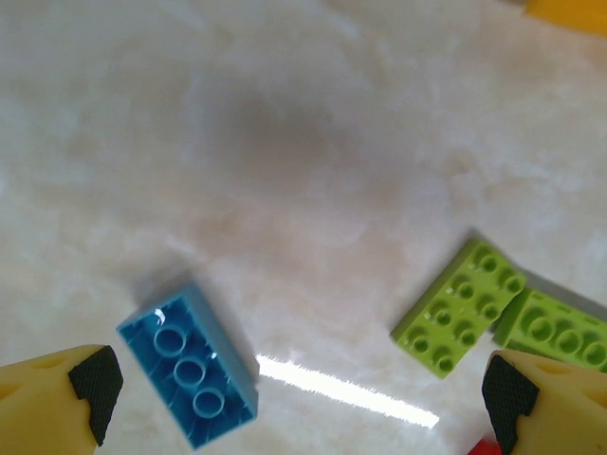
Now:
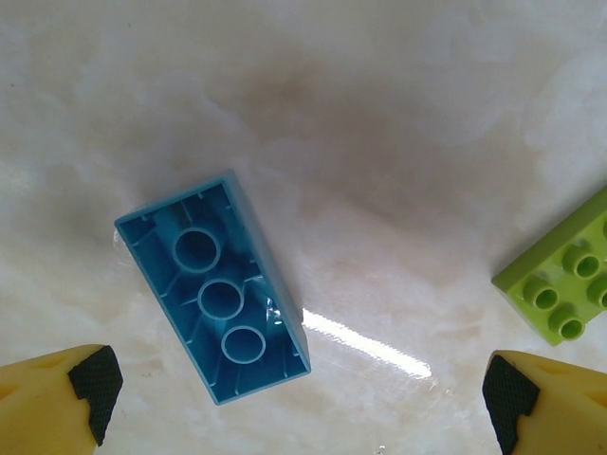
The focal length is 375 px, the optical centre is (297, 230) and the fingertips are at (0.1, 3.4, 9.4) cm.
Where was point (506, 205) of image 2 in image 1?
[388, 282]
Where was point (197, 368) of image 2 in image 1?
[178, 424]
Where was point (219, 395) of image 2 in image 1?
[195, 443]
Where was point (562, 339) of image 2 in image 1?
[442, 373]
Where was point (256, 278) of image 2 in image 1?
[212, 355]
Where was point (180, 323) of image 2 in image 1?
[164, 392]
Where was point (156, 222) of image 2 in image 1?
[143, 323]
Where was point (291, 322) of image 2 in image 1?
[239, 383]
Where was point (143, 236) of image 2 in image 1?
[135, 335]
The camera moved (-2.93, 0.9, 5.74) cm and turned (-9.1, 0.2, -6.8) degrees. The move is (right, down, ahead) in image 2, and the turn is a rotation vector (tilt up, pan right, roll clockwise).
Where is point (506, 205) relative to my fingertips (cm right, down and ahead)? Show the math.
Match in image 1: (388, 282)
Lens distortion: small
Without the rotation = (388, 282) rotated by (9.1, -0.2, 6.8) degrees = (382, 232)
Disparity in x = 382 - 506 = -124 px
Pixels from centre = 382 - 297 = 85 px
Depth = (focal length · move right - pixels from centre · move ahead) / disparity = (375 · (-2.93) - 85 · 5.74) / (-124) = (-1098.75 - 487.9) / (-124) = -1586.65 / (-124) = 12.8 cm
Right of the camera = (x - centre x) · depth / focal length = (506 - 297) · 12.8 / 375 = 7.1 cm
Down from the camera = (y - centre y) · depth / focal length = (205 - 230) · 12.8 / 375 = -0.9 cm
Offset = (right, down, depth) - fingertips = (7.1, -0.9, 12.8) - (0.1, 3.4, 9.4) = (7.0, -4.3, 3.4) cm
Between the fingers? no
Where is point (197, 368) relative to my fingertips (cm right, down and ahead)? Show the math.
Match in image 1: (178, 424)
Lens distortion: small, but the parallax is too slight for a reliable depth
Estimated depth ≈ 10.8 cm
Right of the camera = (x - centre x) · depth / focal length = (197 - 297) · 10.8 / 375 = -2.9 cm
Down from the camera = (y - centre y) · depth / focal length = (368 - 230) · 10.8 / 375 = 4.0 cm
Offset = (right, down, depth) - fingertips = (-2.9, 4.0, 10.8) - (0.1, 3.4, 9.4) = (-3.0, 0.6, 1.4) cm
Between the fingers? maybe
